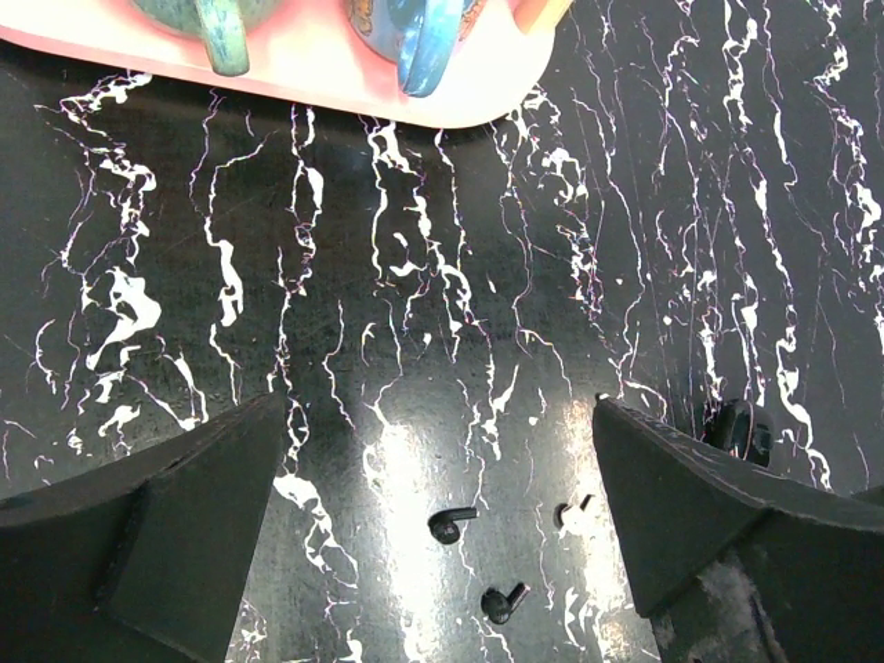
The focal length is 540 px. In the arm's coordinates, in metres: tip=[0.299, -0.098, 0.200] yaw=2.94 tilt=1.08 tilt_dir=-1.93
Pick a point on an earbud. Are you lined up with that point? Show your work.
Earbud: at (444, 528)
Spot straight below the gripper: (351, 425)
Offset right in the image ≈ 0.058 m
Offset up in the image ≈ -0.062 m
Image right, in the arm's axes = (cos(yaw), sin(yaw)) = (cos(2.94), sin(2.94)) = (-0.980, 0.200)
Image up, in the arm's axes = (-sin(yaw), cos(yaw)) = (-0.200, -0.980)
Move = offset right × image right + offset up × image up = 0.058 × (-0.980, 0.200) + (-0.062) × (-0.200, -0.980) = (-0.044, 0.072) m
Goal = tip + move = (0.299, -0.098) + (-0.044, 0.072) = (0.255, -0.026) m
Distance to move = √((-0.044)² + 0.072²) = 0.084 m
Lined up (within 0.02 m)? 0.084 ≥ 0.02, so no
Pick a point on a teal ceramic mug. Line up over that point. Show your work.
Teal ceramic mug: at (218, 21)
Spot straight below the gripper: (351, 425)
Offset right in the image ≈ -0.081 m
Offset up in the image ≈ 0.178 m
Image right, in the arm's axes = (cos(yaw), sin(yaw)) = (cos(2.94), sin(2.94)) = (-0.980, 0.200)
Image up, in the arm's axes = (-sin(yaw), cos(yaw)) = (-0.200, -0.980)
Move = offset right × image right + offset up × image up = -0.081 × (-0.980, 0.200) + 0.178 × (-0.200, -0.980) = (0.044, -0.191) m
Goal = tip + move = (0.299, -0.098) + (0.044, -0.191) = (0.343, -0.289) m
Distance to move = √(0.044² + (-0.191)²) = 0.196 m
Lined up already (within 0.02 m)? 0.196 ≥ 0.02, so no
